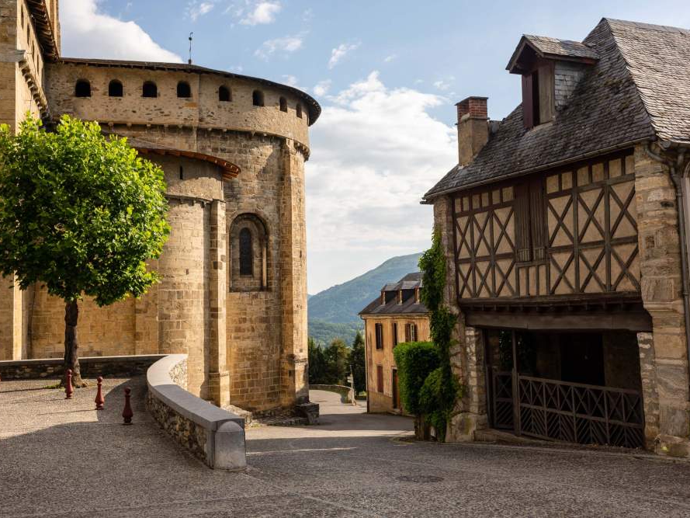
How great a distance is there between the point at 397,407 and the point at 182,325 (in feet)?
63.9

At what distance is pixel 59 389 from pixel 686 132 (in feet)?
46.3

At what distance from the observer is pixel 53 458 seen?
841 centimetres

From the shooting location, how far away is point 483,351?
16.1 metres

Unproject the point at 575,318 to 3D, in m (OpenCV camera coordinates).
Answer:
(4.70, 1.22, 12.95)

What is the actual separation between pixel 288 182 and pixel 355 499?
2174cm

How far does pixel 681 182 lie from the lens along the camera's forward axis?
11114 mm

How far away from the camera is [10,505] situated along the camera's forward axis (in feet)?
21.0

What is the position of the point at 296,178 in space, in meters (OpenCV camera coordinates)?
(-2.16, -3.62, 28.16)

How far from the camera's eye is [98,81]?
24.2 meters

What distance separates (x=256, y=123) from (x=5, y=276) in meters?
13.3

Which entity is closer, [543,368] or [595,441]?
[595,441]

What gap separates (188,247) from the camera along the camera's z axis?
21396 millimetres

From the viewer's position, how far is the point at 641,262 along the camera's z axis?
11372 mm

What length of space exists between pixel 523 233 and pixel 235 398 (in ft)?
51.3

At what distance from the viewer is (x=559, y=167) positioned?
13.2 m

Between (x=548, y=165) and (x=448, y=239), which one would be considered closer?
(x=548, y=165)

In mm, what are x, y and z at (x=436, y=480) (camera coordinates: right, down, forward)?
(1218, 2946, 8411)

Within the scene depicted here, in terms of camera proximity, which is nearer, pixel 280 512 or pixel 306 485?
pixel 280 512

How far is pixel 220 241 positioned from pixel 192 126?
5431mm

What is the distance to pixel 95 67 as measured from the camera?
2405 cm

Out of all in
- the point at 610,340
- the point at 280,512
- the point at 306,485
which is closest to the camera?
the point at 280,512

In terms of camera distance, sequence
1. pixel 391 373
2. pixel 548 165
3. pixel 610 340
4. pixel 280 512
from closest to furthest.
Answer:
1. pixel 280 512
2. pixel 548 165
3. pixel 610 340
4. pixel 391 373
